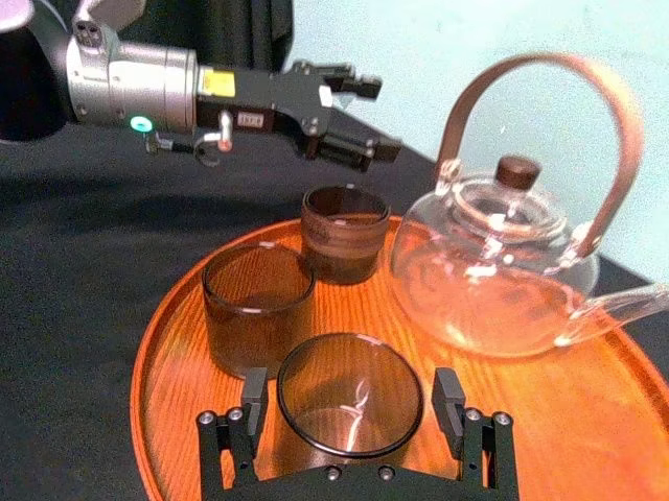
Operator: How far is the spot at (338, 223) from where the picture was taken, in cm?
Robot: ~31.6 centimeters
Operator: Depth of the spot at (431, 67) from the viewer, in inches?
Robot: ~23.6 inches
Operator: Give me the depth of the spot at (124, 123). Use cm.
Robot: ~28.3 centimeters
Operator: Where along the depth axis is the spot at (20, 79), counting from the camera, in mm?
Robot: ~249 millimeters
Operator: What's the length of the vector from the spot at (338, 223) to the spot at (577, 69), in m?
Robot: ~0.178 meters
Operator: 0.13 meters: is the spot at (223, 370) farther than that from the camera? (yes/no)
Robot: yes
